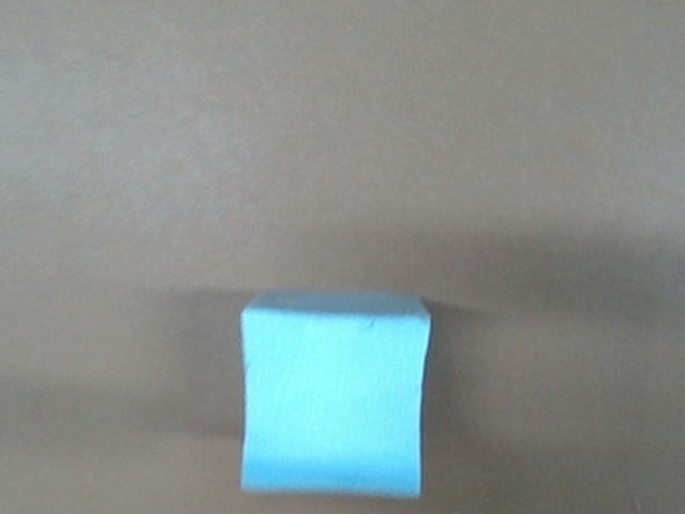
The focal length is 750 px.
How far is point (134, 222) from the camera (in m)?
0.287
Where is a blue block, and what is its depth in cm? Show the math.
Position in the image: (332, 359)
Edges: (245, 394), (422, 394)
Size in the image = 422 − 245 = 177 px
Actual size ≈ 5.5 cm
Depth = focal length × actual size ÷ size in the image = 750 × 5.5 ÷ 177 = 23.3 cm
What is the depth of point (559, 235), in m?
0.284
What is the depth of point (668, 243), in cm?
28.4
